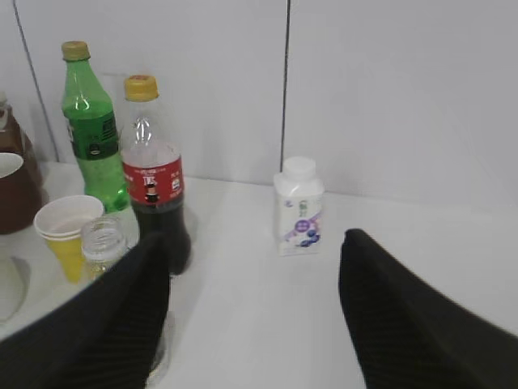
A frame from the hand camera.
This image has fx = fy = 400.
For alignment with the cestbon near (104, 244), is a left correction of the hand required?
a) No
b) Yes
b) Yes

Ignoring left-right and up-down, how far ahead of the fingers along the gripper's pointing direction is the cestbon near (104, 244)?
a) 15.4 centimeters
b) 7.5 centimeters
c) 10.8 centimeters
a) 15.4 centimeters

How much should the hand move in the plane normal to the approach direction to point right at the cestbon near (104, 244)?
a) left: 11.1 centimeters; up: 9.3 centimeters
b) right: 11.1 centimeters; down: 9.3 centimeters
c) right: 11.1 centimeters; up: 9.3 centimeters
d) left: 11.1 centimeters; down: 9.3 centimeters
d) left: 11.1 centimeters; down: 9.3 centimeters

